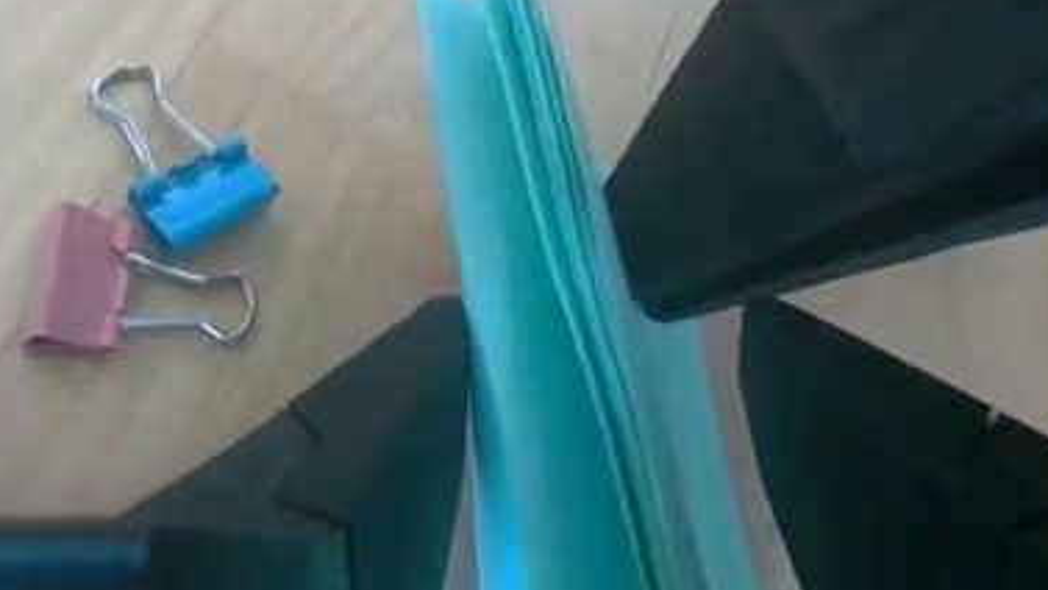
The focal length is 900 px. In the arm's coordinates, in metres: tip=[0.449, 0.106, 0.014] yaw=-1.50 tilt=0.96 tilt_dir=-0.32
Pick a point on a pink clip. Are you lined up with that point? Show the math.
Pink clip: pixel (76, 285)
Spot straight below the gripper: (589, 354)
Gap right in the image ≈ -0.057 m
Gap up in the image ≈ 0.003 m
Image right, in the arm's axes = (cos(yaw), sin(yaw)) = (cos(-1.50), sin(-1.50)) = (0.071, -0.997)
Image up, in the arm's axes = (-sin(yaw), cos(yaw)) = (0.997, 0.071)
Move = gap right · image right + gap up · image up = -0.057 · (0.071, -0.997) + 0.003 · (0.997, 0.071) = (-0.001, 0.057) m
Target = tip + move = (0.449, 0.106) + (-0.001, 0.057) = (0.448, 0.163) m
Length of the move = √((-0.001)² + 0.057²) = 0.057 m
Lined up (within 0.02 m)? 0.057 ≥ 0.02, so no
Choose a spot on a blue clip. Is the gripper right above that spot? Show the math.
Blue clip: pixel (201, 201)
Spot straight below the gripper: (589, 354)
Gap right in the image ≈ -0.046 m
Gap up in the image ≈ 0.014 m
Image right, in the arm's axes = (cos(yaw), sin(yaw)) = (cos(-1.50), sin(-1.50)) = (0.071, -0.997)
Image up, in the arm's axes = (-sin(yaw), cos(yaw)) = (0.997, 0.071)
Move = gap right · image right + gap up · image up = -0.046 · (0.071, -0.997) + 0.014 · (0.997, 0.071) = (0.011, 0.047) m
Target = tip + move = (0.449, 0.106) + (0.011, 0.047) = (0.460, 0.153) m
Length of the move = √(0.011² + 0.047²) = 0.048 m
Lined up (within 0.02 m)? 0.048 ≥ 0.02, so no
